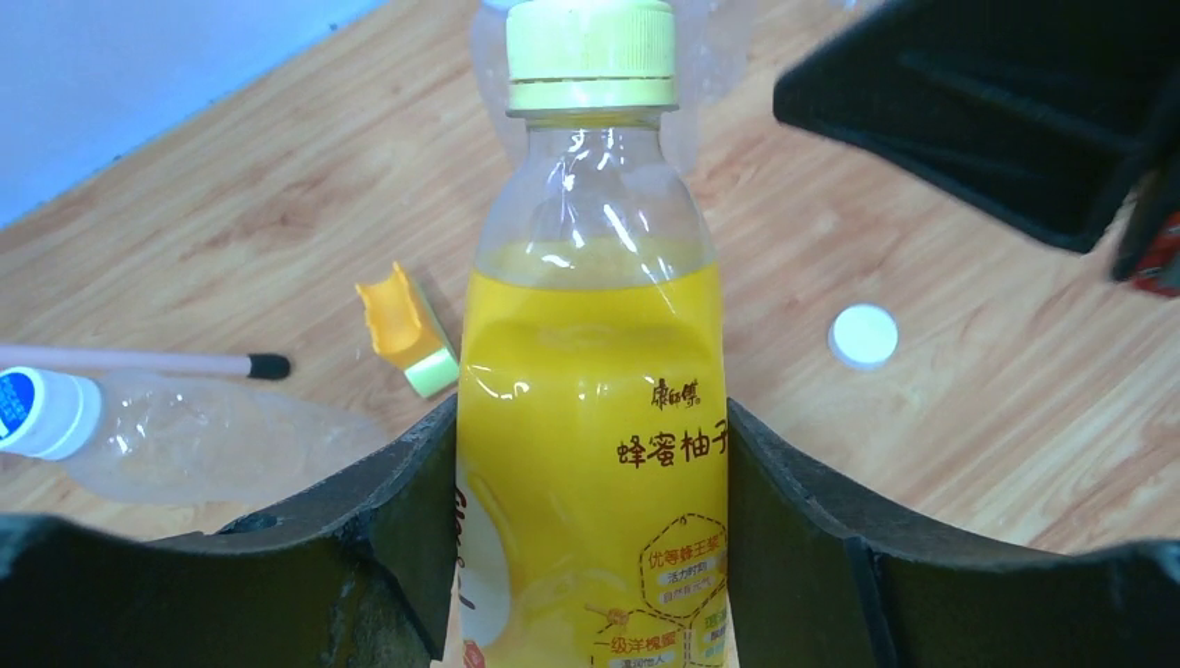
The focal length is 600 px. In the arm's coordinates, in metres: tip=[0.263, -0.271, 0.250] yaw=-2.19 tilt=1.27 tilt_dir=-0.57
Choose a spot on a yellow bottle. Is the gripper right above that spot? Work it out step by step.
Yellow bottle: pixel (592, 472)
Where the gripper would land: (595, 410)
Offset right in the picture ≈ 0.005 m
Offset up in the picture ≈ -0.021 m
Picture right, in the arm's axes = (cos(yaw), sin(yaw)) = (cos(-2.19), sin(-2.19)) = (-0.580, -0.814)
Picture up, in the arm's axes = (-sin(yaw), cos(yaw)) = (0.814, -0.580)
Move = offset right × picture right + offset up × picture up = 0.005 × (-0.580, -0.814) + (-0.021) × (0.814, -0.580) = (-0.020, 0.008) m
New position = tip + move = (0.263, -0.271) + (-0.020, 0.008) = (0.243, -0.263) m
Length of the move = √((-0.020)² + 0.008²) = 0.022 m
Lined up (within 0.02 m)? 0.022 ≥ 0.02, so no
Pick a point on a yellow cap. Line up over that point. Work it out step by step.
Yellow cap: pixel (592, 48)
Where the gripper would land: (595, 410)
Offset right in the picture ≈ 0.010 m
Offset up in the picture ≈ 0.038 m
Picture right, in the arm's axes = (cos(yaw), sin(yaw)) = (cos(-2.19), sin(-2.19)) = (-0.580, -0.814)
Picture up, in the arm's axes = (-sin(yaw), cos(yaw)) = (0.814, -0.580)
Move = offset right × picture right + offset up × picture up = 0.010 × (-0.580, -0.814) + 0.038 × (0.814, -0.580) = (0.025, -0.030) m
New position = tip + move = (0.263, -0.271) + (0.025, -0.030) = (0.288, -0.301) m
Length of the move = √(0.025² + (-0.030)²) = 0.039 m
Lined up already (within 0.02 m)? 0.039 ≥ 0.02, so no
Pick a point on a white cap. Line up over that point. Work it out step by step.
White cap: pixel (50, 402)
Where the gripper would land: (595, 410)
Offset right in the picture ≈ -0.197 m
Offset up in the picture ≈ 0.016 m
Picture right, in the arm's axes = (cos(yaw), sin(yaw)) = (cos(-2.19), sin(-2.19)) = (-0.580, -0.814)
Picture up, in the arm's axes = (-sin(yaw), cos(yaw)) = (0.814, -0.580)
Move = offset right × picture right + offset up × picture up = -0.197 × (-0.580, -0.814) + 0.016 × (0.814, -0.580) = (0.127, 0.151) m
New position = tip + move = (0.263, -0.271) + (0.127, 0.151) = (0.390, -0.120) m
Length of the move = √(0.127² + 0.151²) = 0.197 m
Lined up already (within 0.02 m)? 0.197 ≥ 0.02, so no
